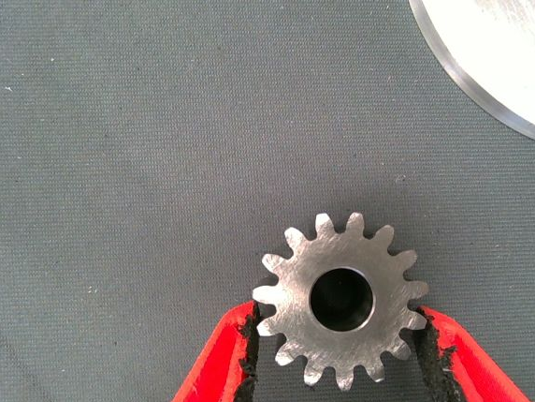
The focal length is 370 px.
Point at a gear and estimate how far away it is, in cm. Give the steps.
Pixel: (341, 300)
Edge pixels: (276, 361), (388, 253)
Size in pixels = √((388 − 276)² + (361 − 253)²) = 156 px
Physical size ≈ 4.0 cm
Distance = focal length × physical size ÷ size in pixels = 370 × 4.0 ÷ 156 = 9.5 cm
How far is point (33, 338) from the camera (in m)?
0.102
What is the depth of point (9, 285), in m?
0.103
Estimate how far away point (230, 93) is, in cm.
11.0
